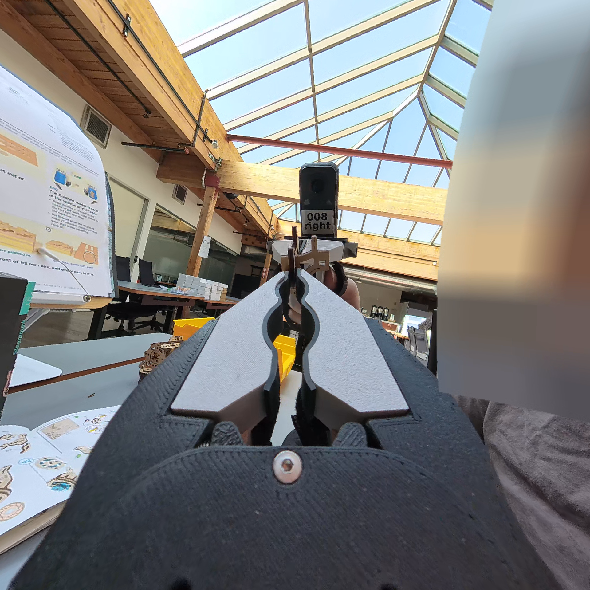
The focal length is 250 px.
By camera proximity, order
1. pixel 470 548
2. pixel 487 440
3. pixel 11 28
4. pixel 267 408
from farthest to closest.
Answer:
pixel 11 28
pixel 487 440
pixel 267 408
pixel 470 548

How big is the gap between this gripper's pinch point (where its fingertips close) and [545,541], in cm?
31.9

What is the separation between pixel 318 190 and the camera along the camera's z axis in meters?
0.28

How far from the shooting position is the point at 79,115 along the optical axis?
141.50 inches

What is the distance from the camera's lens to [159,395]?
6.9cm

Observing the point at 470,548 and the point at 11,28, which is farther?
the point at 11,28

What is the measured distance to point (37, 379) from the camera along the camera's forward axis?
15.23 inches

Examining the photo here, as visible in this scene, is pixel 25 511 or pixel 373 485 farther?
pixel 25 511

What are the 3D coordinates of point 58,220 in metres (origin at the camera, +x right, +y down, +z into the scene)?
(-0.384, -0.121, 0.403)

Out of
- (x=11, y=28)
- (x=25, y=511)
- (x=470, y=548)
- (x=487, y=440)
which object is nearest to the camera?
(x=470, y=548)

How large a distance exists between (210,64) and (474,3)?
4.10 meters

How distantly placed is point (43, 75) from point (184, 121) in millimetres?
1631

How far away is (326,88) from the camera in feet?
15.79

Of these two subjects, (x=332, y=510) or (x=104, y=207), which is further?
(x=104, y=207)

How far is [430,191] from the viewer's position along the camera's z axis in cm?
430.7

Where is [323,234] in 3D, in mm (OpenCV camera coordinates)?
(35, -76, 308)

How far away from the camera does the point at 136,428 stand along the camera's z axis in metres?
0.06

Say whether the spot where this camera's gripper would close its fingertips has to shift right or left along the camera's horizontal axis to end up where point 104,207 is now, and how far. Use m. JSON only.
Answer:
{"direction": "left", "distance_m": 0.374}

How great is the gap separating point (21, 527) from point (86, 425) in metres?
0.13

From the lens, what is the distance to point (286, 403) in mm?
529

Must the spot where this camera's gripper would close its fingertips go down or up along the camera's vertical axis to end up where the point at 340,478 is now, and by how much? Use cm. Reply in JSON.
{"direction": "down", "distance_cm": 5.0}

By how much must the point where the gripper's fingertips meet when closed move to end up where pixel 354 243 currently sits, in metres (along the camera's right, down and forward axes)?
(0.056, -0.033, 0.077)

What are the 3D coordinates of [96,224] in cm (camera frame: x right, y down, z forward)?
(-37.5, -13.2, 46.7)

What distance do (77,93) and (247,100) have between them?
2.63 meters

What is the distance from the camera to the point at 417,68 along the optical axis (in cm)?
475.1

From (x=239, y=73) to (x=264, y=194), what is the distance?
1942mm

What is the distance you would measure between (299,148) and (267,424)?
5.22 metres
